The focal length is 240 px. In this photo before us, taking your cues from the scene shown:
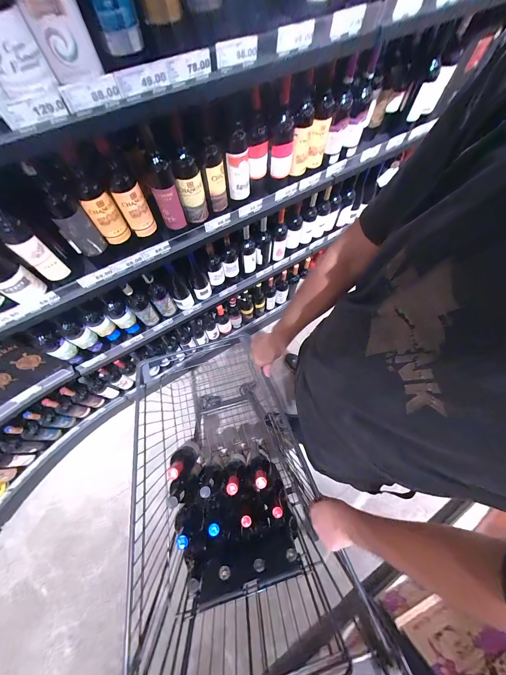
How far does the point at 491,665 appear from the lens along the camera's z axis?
0.603 meters

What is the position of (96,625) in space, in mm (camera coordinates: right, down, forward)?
(-667, 1222, 1014)

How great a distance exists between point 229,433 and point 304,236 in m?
1.058

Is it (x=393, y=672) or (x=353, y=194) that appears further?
(x=353, y=194)

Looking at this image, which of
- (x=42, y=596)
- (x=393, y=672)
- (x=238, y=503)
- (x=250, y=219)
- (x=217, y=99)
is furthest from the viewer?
(x=42, y=596)

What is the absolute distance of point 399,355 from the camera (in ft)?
0.818

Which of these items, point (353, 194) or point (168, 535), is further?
point (353, 194)

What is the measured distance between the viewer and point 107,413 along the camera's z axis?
1.222m

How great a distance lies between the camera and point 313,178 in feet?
2.694

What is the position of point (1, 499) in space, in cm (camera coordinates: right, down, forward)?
(-108.6, 70.0, 103.0)

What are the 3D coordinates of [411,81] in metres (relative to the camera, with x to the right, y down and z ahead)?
(0.531, -0.861, 0.801)

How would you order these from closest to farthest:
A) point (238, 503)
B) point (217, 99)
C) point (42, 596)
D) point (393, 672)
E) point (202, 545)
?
point (393, 672), point (217, 99), point (202, 545), point (238, 503), point (42, 596)

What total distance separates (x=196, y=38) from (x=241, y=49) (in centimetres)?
8.5

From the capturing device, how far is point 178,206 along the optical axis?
65.8 cm

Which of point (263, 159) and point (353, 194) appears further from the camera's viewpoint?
point (353, 194)

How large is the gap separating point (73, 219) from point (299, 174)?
690 millimetres

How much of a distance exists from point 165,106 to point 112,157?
6.35 inches

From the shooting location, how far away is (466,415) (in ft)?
0.620

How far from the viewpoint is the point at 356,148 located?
83.3 centimetres

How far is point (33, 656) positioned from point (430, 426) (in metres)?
1.762

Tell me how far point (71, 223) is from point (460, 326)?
775mm

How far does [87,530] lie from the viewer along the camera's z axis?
1.149m

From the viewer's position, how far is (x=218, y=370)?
54.79 inches
